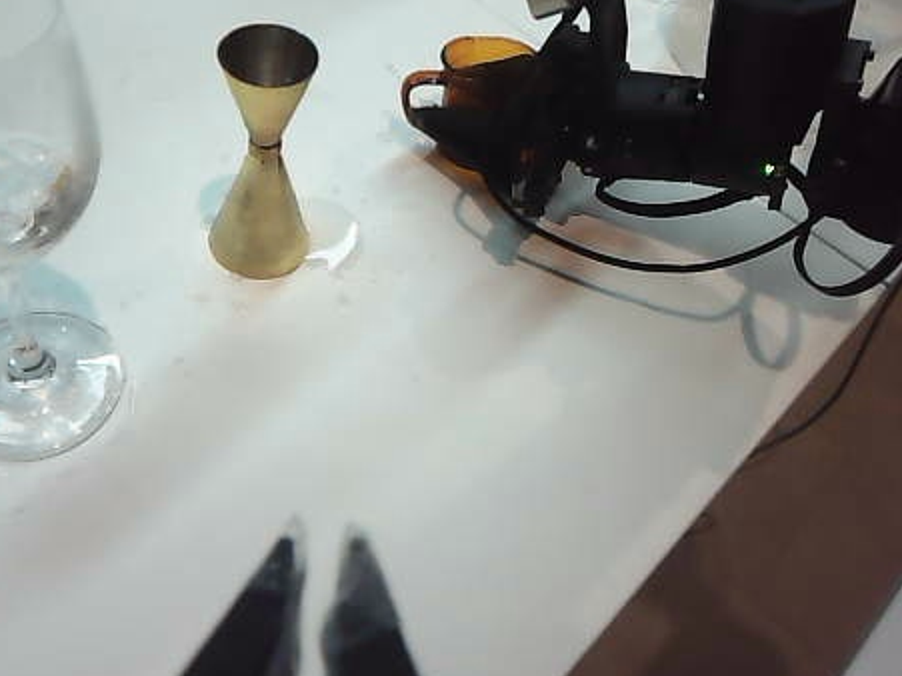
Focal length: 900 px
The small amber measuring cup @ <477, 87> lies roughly forty-one centimetres from the fingertips.
